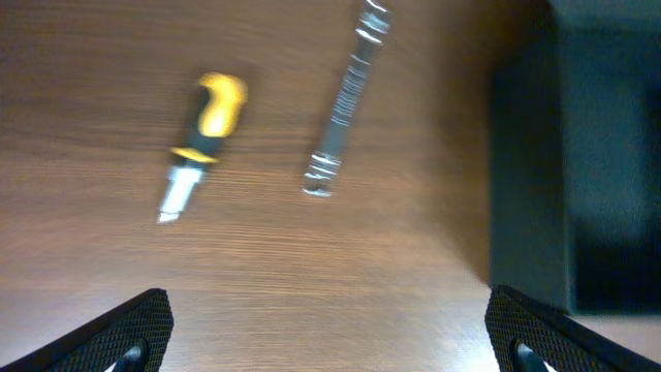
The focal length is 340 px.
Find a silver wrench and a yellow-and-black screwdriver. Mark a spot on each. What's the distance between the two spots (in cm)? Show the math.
Silver wrench: pixel (368, 36), depth ≈ 28.4 cm
Yellow-and-black screwdriver: pixel (214, 123), depth ≈ 24.2 cm
Difference across the image ≈ 14.2 cm
Depth difference = 28.4 − 24.2 = 4.2 cm
Straight-line distance = √(difference across the image² + depth difference²) = √(14.2² + 4.2²) = 14.8 cm
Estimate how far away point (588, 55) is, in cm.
24.6
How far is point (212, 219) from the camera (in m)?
0.26
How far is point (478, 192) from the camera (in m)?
0.28
